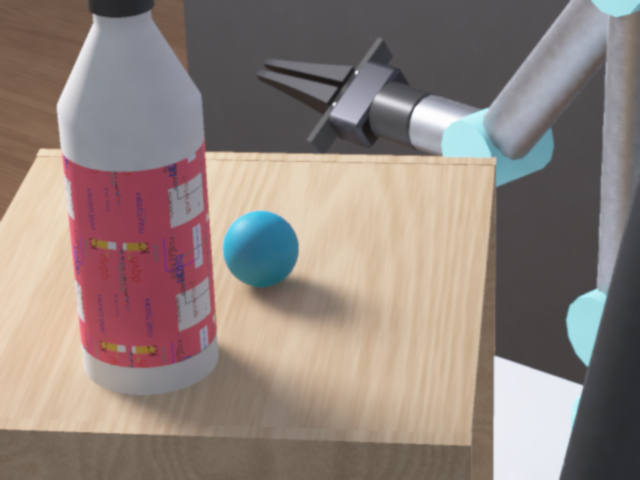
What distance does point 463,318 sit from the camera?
1013 millimetres

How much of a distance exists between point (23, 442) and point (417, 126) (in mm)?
703

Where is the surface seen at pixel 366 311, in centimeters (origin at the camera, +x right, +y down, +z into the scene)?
(2.4, 3.6, 102.2)

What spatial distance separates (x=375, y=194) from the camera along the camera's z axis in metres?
1.14

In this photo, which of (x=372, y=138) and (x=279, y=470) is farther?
(x=372, y=138)

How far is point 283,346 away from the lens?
99.4cm

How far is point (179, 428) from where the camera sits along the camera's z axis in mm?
930

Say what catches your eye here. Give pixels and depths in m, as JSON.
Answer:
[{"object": "bottle", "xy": [138, 207], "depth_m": 0.912}]

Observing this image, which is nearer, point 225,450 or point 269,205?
point 225,450

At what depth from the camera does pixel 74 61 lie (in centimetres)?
384.7

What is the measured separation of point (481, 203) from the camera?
1.13 metres

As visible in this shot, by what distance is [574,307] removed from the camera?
1425 mm

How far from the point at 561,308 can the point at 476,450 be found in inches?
41.32

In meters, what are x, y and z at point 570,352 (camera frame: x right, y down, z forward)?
(0.288, 0.130, 2.313)

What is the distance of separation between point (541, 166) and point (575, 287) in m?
0.72

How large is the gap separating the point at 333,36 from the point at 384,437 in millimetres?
1464

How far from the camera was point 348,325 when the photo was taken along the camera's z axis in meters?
1.01

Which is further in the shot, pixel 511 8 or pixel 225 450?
pixel 511 8
